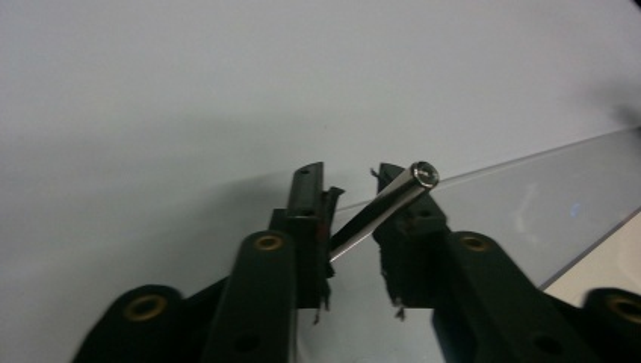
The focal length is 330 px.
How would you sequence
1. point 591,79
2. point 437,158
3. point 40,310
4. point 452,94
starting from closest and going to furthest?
point 40,310 < point 437,158 < point 452,94 < point 591,79

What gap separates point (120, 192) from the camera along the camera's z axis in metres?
0.108

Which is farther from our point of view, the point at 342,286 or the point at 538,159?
the point at 538,159

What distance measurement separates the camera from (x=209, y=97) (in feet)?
0.449

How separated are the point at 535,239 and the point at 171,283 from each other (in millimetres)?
170

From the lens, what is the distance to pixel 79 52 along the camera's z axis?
12.5 cm

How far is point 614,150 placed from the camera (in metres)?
0.237

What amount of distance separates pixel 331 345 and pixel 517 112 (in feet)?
0.628

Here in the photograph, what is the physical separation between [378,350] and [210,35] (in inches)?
5.92

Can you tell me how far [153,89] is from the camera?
0.129 metres

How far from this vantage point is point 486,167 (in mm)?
178

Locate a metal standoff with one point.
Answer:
[383,209]

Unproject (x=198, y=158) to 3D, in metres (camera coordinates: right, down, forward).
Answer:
(-0.046, -0.009, 0.123)

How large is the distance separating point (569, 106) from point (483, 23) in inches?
3.54

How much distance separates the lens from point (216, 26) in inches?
6.12

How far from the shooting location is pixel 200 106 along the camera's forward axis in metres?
0.133

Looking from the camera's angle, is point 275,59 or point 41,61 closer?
point 41,61

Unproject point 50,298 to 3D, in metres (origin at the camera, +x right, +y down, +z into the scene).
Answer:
(-0.075, 0.032, 0.090)
